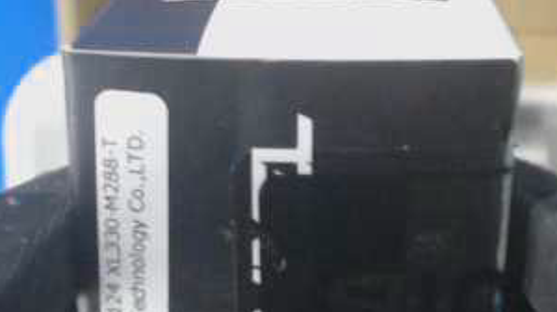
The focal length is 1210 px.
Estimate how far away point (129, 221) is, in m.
0.130
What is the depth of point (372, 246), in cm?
12.6
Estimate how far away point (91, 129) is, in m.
0.127
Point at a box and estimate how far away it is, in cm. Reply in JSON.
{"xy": [288, 127], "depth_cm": 12.3}
